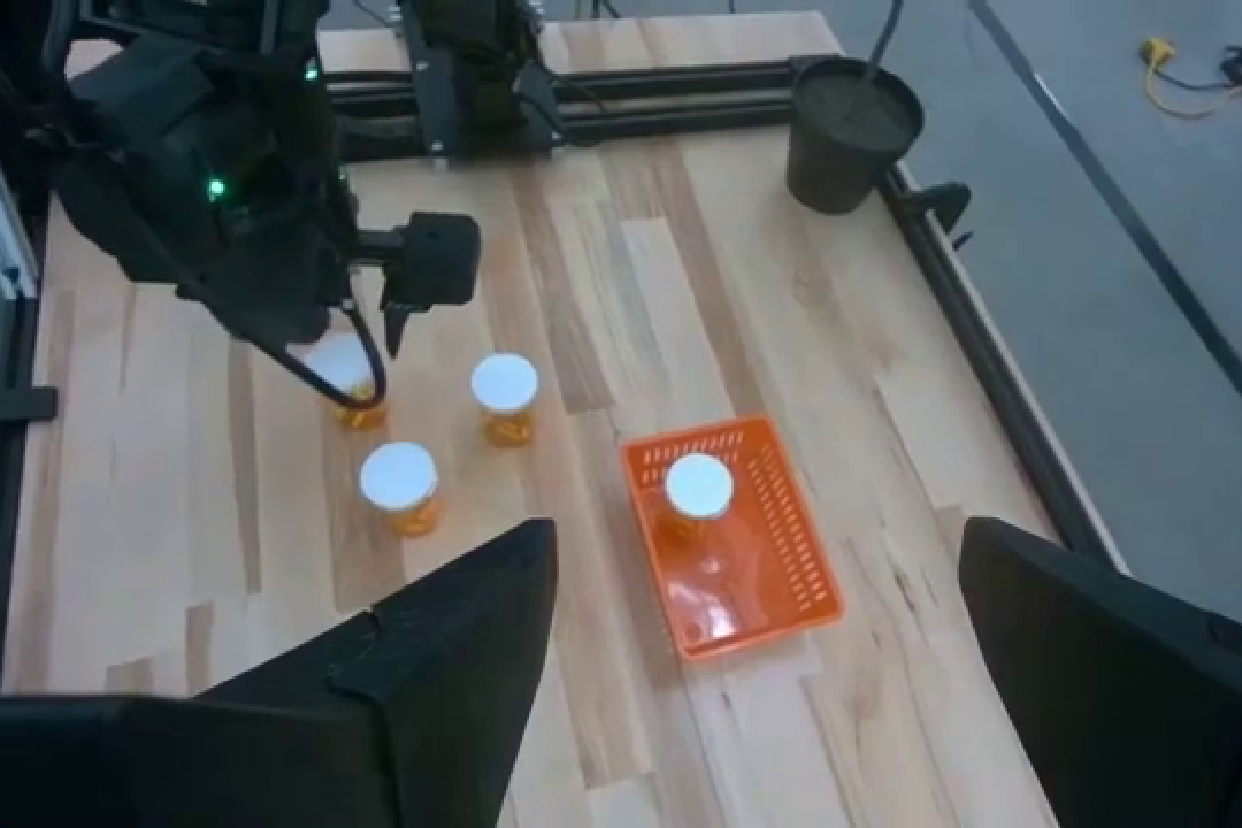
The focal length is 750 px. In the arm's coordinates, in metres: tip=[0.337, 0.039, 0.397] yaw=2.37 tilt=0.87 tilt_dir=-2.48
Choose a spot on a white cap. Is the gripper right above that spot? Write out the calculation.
White cap: at (700, 481)
Spot straight below the gripper: (601, 755)
Offset right in the picture ≈ 0.050 m
Offset up in the picture ≈ 0.162 m
Picture right, in the arm's axes = (cos(yaw), sin(yaw)) = (cos(2.37), sin(2.37)) = (-0.717, 0.697)
Picture up, in the arm's axes = (-sin(yaw), cos(yaw)) = (-0.697, -0.717)
Move = offset right · picture right + offset up · picture up = 0.050 · (-0.717, 0.697) + 0.162 · (-0.697, -0.717) = (-0.149, -0.081) m
New position = tip + move = (0.337, 0.039) + (-0.149, -0.081) = (0.188, -0.042) m
Length of the move = √((-0.149)² + (-0.081)²) = 0.170 m
Lined up (within 0.02 m)? 0.170 ≥ 0.02, so no
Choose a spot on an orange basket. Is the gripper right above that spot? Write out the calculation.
Orange basket: at (746, 578)
Spot straight below the gripper: (601, 755)
Offset right in the picture ≈ 0.096 m
Offset up in the picture ≈ 0.118 m
Picture right, in the arm's axes = (cos(yaw), sin(yaw)) = (cos(2.37), sin(2.37)) = (-0.717, 0.697)
Picture up, in the arm's axes = (-sin(yaw), cos(yaw)) = (-0.697, -0.717)
Move = offset right · picture right + offset up · picture up = 0.096 · (-0.717, 0.697) + 0.118 · (-0.697, -0.717) = (-0.151, -0.018) m
New position = tip + move = (0.337, 0.039) + (-0.151, -0.018) = (0.186, 0.021) m
Length of the move = √((-0.151)² + (-0.018)²) = 0.152 m
Lined up (within 0.02 m)? 0.152 ≥ 0.02, so no
